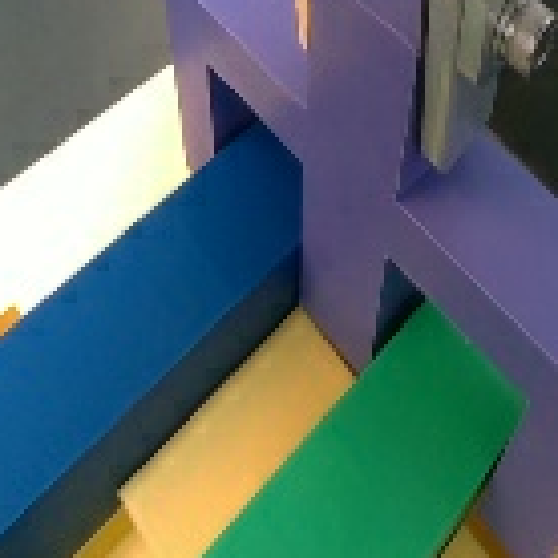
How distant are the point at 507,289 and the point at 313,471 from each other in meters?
0.06

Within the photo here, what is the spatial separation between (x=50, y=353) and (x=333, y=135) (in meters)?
0.09

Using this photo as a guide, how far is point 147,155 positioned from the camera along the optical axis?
24.0 cm

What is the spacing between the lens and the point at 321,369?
0.20 metres

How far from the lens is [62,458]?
0.17m

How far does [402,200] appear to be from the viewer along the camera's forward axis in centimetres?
14.4

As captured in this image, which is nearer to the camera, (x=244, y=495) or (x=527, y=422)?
(x=527, y=422)

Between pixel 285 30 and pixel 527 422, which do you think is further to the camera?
pixel 285 30

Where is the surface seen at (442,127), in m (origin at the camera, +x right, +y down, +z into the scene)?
(0.033, -0.023, 0.124)

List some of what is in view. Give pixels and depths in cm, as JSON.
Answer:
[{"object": "blue bar", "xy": [66, 386], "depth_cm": 17.7}, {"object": "green bar", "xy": [309, 543], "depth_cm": 15.7}]

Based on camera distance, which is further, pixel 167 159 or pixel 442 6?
pixel 167 159

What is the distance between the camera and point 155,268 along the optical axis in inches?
7.47

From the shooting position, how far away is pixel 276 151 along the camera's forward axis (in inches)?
8.08

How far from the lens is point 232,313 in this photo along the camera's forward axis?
7.31 inches

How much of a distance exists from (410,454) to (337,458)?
0.02 meters

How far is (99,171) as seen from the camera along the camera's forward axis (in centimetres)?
23.8

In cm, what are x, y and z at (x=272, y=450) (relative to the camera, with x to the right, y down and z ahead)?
(-0.1, 3.8, 19.4)

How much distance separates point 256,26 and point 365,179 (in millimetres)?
49
